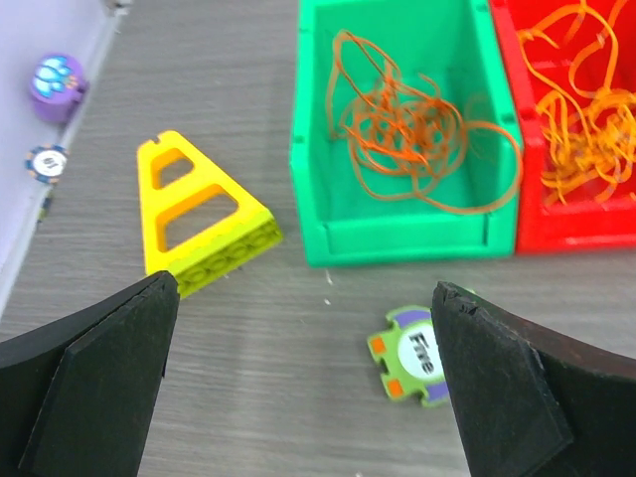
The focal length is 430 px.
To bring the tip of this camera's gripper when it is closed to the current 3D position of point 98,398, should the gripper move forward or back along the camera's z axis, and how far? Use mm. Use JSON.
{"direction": "back", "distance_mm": 56}

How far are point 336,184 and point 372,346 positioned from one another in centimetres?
12.3

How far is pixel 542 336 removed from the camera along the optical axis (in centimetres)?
9.5

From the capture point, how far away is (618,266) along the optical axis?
0.857ft

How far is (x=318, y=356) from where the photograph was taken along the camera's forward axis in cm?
26.6

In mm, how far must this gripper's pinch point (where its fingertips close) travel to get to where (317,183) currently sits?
119

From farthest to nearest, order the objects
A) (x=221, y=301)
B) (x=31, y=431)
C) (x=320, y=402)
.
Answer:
(x=221, y=301)
(x=320, y=402)
(x=31, y=431)

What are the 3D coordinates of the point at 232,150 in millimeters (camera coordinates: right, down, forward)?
(-70, -72, 349)

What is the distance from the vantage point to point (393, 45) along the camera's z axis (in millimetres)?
318

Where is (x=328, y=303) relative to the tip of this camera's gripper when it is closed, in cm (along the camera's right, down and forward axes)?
(1.2, 2.4, 13.0)

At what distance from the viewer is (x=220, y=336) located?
28.2 centimetres

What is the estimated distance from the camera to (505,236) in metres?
0.242

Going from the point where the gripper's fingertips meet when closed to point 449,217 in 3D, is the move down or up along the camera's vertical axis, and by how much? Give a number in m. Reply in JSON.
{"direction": "up", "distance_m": 0.031}

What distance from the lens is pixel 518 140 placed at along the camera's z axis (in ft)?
0.727

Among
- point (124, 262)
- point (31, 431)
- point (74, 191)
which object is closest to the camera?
point (31, 431)

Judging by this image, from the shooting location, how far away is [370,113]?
1.081 ft

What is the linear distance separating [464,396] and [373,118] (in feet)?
0.811

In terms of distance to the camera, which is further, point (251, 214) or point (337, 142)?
point (337, 142)

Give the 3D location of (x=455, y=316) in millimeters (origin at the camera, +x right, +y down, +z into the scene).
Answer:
(40, 23, 127)

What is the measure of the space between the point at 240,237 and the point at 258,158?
0.089 meters

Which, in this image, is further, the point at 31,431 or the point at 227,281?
the point at 227,281

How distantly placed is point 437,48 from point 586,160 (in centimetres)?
13.3

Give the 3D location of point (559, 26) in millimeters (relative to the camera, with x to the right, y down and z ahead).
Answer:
(172, -151, 305)

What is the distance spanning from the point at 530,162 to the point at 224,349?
0.211 metres

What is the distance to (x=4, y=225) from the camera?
39.2 cm

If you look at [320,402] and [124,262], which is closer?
[320,402]

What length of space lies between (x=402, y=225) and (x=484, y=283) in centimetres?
7.0
